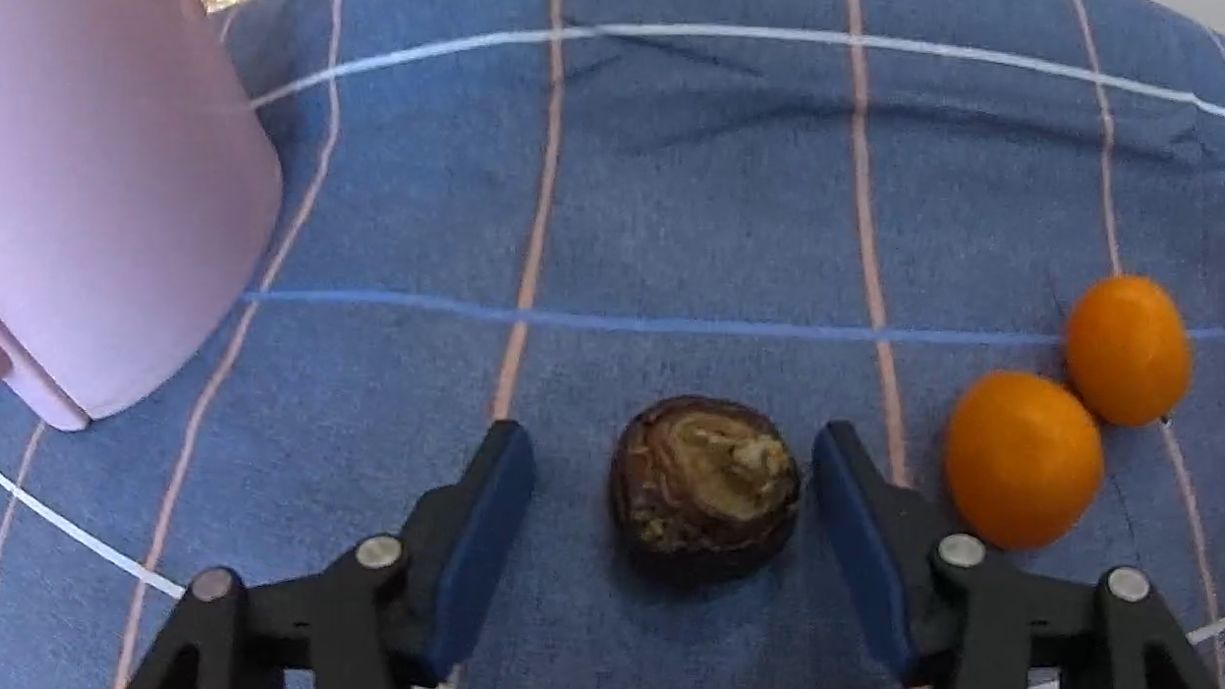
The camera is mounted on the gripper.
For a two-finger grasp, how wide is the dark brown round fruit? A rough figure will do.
About 3 centimeters.
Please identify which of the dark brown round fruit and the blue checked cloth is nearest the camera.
The dark brown round fruit.
